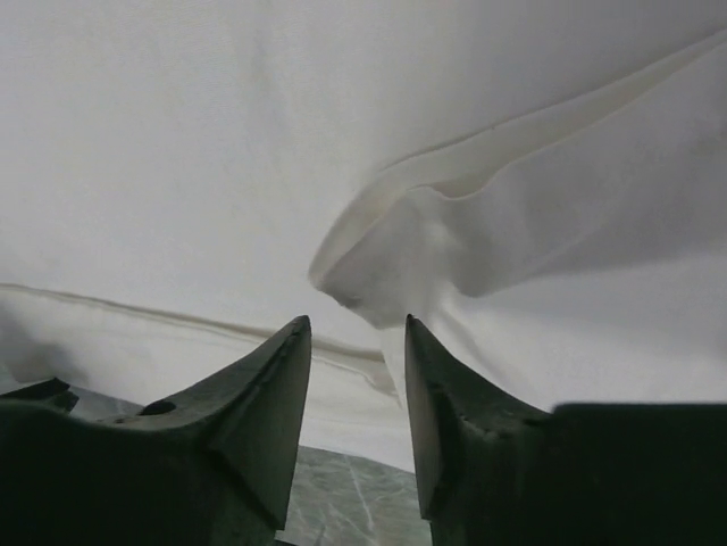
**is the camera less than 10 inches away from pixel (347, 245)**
yes

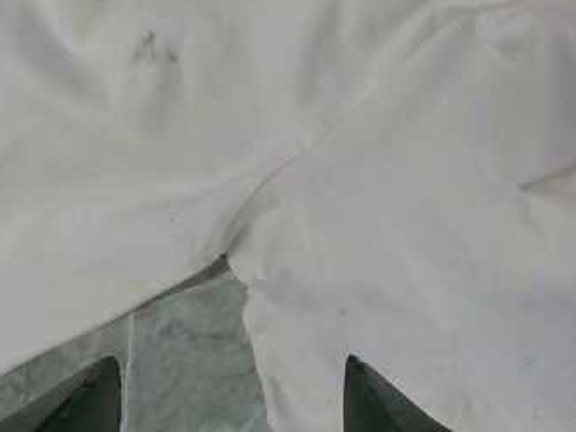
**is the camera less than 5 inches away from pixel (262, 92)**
no

